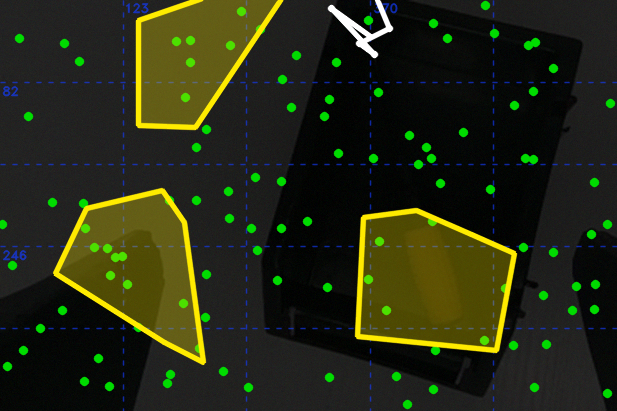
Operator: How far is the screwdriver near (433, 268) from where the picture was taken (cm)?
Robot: 37.5 cm
